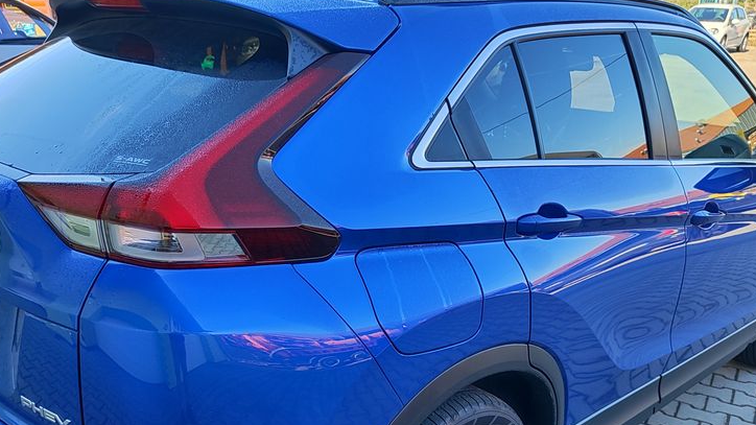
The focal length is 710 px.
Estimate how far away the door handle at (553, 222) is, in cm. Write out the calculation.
Opposite edges: (516, 233), (579, 215)
Real span ≈ 15.6 cm
Apparent span = √((579 − 516)² + (233 − 215)²) = 66 px
Distance from the camera = focal length × real span / apparent span = 710 × 15.6 / 66 = 167.8 cm
